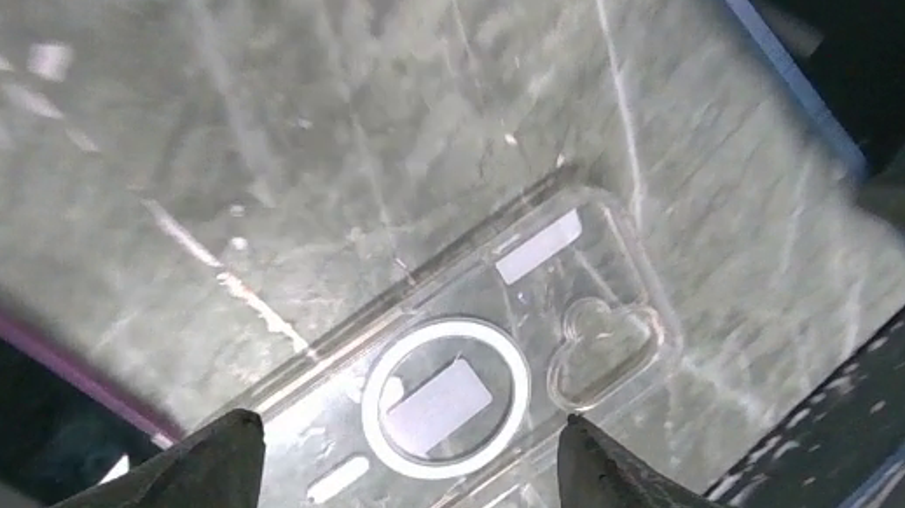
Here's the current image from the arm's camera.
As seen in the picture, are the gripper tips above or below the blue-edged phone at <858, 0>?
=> below
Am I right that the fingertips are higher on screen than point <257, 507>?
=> yes
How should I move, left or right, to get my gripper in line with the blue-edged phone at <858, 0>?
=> right
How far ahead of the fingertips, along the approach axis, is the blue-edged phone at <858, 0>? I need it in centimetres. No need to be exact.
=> 14
